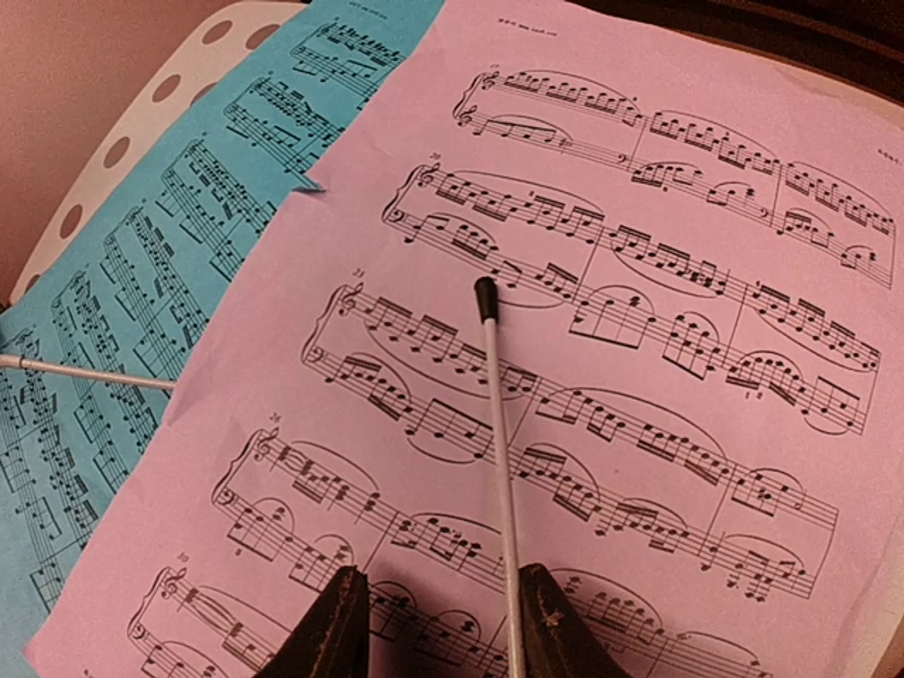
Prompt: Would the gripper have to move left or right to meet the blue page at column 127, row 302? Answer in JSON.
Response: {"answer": "left"}

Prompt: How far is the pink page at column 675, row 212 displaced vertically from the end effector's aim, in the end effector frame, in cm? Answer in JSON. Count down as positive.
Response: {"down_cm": -6.9}

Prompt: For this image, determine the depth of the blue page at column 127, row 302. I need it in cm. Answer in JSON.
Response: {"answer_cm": 16.2}

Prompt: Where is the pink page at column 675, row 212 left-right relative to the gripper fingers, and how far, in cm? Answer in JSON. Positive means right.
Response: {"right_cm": 6.0}

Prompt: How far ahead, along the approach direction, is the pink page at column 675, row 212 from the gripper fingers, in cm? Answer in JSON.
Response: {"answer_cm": 5.3}

